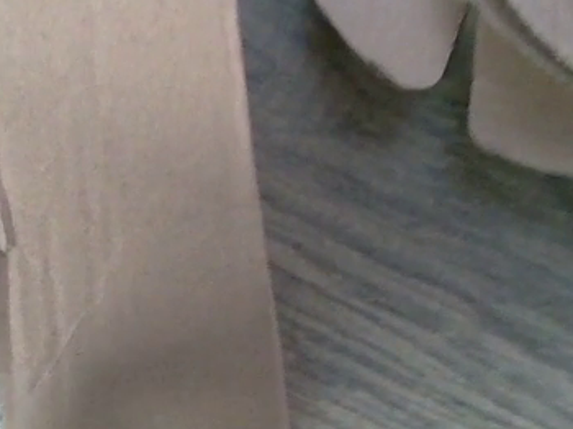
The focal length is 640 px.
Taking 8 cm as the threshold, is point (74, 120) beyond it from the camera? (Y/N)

Y.

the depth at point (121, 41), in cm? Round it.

About 12 cm.

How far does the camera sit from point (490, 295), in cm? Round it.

About 21 cm.

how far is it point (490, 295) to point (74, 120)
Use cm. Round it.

About 14 cm.

